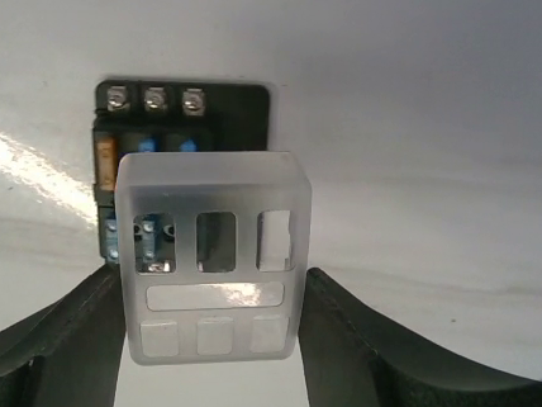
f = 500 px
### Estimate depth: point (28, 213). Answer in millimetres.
Roughly 215 millimetres.

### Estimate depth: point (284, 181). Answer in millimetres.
Roughly 129 millimetres.

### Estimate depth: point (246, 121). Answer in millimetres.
Roughly 203 millimetres.

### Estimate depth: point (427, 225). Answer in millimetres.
Roughly 228 millimetres.

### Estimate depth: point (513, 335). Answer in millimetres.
Roughly 251 millimetres.

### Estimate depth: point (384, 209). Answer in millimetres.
Roughly 225 millimetres.

